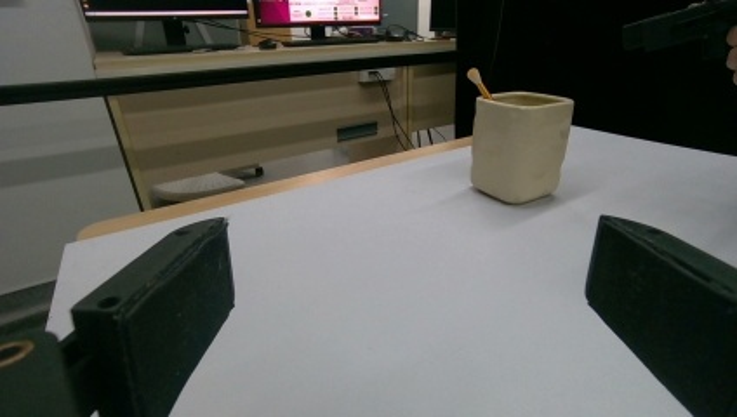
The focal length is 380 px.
Q1. gripper aperture needed for the cup (mm)?
A1. Maybe 95 millimetres.

